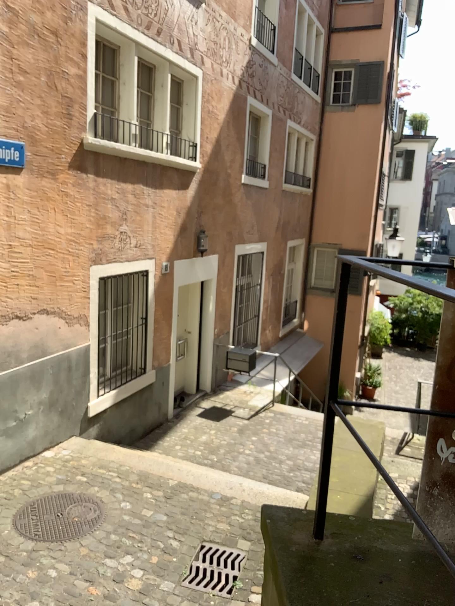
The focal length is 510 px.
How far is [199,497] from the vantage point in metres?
4.55

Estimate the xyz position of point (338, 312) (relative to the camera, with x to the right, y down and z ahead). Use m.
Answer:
(0.33, 0.03, 1.52)

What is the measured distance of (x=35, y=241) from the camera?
474 cm

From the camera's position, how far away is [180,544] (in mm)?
3871

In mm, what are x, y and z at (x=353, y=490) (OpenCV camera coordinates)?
(997, 1511, 4051)

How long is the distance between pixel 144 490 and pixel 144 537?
70 cm

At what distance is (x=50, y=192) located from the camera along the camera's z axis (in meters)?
4.82

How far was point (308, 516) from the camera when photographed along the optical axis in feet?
5.61

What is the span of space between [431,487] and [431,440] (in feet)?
0.54

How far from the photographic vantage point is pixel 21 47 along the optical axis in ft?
13.9

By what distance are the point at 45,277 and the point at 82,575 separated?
2.67 m

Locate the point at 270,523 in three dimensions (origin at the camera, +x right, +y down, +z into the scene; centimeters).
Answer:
(14, 73, 167)

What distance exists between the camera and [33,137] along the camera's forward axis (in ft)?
14.9

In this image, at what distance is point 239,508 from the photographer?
173 inches

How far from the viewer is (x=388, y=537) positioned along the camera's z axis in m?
1.65
